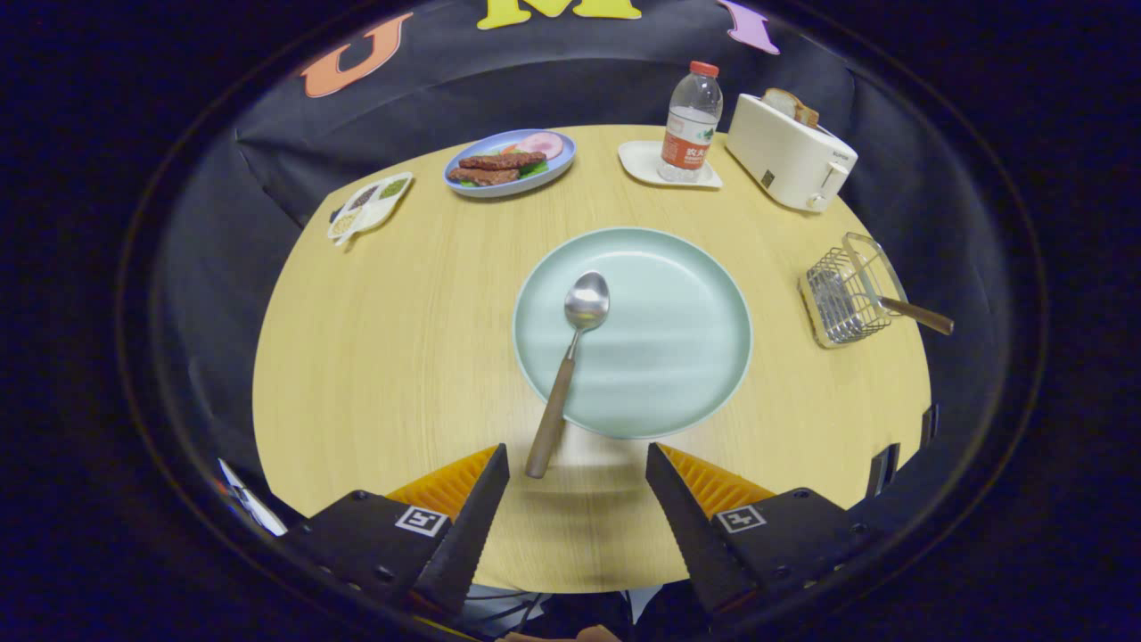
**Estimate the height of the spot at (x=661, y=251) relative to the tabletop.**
1.6 cm

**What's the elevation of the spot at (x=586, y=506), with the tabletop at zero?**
0.0 cm

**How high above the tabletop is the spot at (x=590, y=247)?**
2.1 cm

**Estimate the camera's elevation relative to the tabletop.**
23.6 cm

